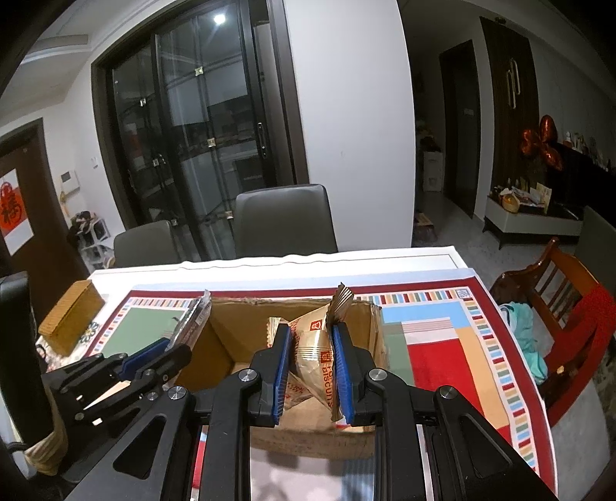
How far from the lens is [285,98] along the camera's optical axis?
99.4 centimetres

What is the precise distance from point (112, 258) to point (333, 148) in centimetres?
184.1

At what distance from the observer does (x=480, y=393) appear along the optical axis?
0.25 m

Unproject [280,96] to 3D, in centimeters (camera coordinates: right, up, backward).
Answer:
(-16.6, 90.6, -103.9)

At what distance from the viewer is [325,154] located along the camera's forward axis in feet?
3.76

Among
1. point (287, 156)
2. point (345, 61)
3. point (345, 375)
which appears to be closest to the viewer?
point (345, 375)

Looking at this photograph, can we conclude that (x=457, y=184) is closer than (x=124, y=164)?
No

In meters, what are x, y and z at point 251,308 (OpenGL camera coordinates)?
(-0.073, -0.052, -0.281)

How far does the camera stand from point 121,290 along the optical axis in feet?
2.00

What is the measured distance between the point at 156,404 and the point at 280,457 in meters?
0.27

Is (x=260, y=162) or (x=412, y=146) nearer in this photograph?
(x=412, y=146)

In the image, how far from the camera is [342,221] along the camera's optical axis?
135.5 cm

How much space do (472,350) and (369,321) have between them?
225 millimetres

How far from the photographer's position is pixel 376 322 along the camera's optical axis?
9.16 inches

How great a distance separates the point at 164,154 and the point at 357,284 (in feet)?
5.28

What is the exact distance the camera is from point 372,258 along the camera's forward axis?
0.59 metres

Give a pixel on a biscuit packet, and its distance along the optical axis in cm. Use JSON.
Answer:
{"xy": [314, 347], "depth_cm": 10.5}

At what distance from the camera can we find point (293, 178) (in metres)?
1.30
